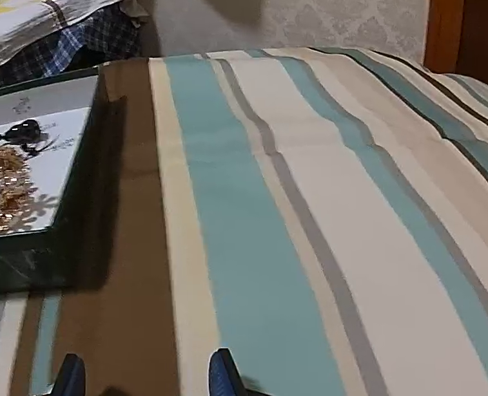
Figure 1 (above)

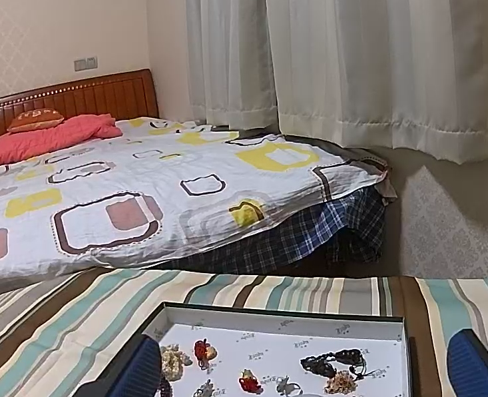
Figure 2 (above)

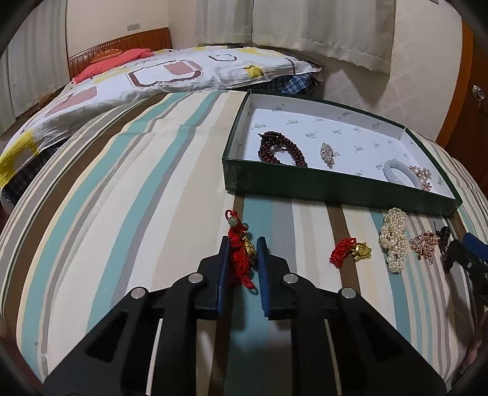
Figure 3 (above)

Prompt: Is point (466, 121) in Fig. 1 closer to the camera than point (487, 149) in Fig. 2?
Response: yes

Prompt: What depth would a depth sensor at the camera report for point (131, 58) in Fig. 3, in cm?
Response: 123.5

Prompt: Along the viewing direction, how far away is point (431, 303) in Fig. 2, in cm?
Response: 51.7

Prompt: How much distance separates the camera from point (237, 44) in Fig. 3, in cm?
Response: 101.7

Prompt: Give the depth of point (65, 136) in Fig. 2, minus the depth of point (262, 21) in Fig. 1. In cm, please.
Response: 135.5

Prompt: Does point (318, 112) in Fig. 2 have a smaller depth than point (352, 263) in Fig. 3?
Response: no

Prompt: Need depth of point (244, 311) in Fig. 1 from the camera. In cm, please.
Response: 15.1

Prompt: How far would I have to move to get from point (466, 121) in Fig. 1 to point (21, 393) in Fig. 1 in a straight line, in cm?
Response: 38.4

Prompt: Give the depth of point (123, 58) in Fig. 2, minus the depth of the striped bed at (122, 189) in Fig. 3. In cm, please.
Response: 265.1

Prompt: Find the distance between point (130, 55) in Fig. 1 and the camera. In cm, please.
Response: 100.7

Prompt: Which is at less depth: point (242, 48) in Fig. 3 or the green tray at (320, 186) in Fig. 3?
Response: green tray at (320, 186) in Fig. 3

